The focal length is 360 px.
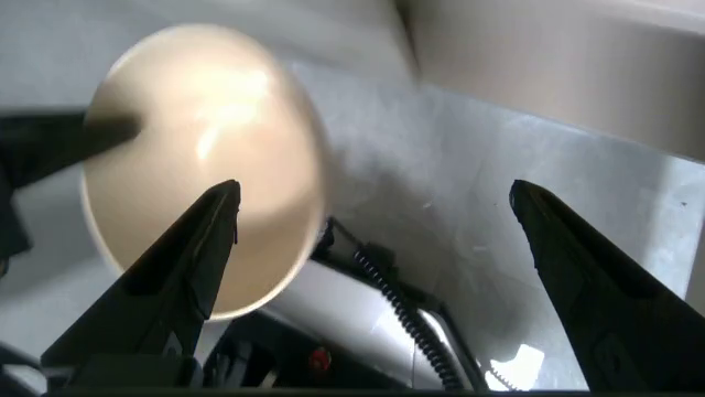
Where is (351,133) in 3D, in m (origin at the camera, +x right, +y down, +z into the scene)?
(0.001, -0.119, 0.688)

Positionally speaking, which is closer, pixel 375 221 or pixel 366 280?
pixel 366 280

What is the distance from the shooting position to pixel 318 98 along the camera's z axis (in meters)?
0.71

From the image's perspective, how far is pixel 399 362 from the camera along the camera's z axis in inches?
17.14

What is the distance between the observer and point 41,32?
18.05 inches

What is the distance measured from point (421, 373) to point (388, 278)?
0.388 feet

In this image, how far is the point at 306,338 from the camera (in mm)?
487

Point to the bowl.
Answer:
(198, 165)

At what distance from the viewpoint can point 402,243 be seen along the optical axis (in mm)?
670

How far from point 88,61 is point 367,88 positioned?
17.33 inches

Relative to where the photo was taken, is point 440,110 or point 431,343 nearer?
point 431,343

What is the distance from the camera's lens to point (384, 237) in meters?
0.68

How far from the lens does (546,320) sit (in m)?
0.59

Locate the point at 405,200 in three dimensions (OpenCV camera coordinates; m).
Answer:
(0.100, 0.006, 0.664)

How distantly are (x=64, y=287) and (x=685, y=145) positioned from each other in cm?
95.2

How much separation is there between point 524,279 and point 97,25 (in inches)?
30.03

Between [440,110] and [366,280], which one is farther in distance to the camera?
[440,110]

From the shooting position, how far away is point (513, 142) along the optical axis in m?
0.60
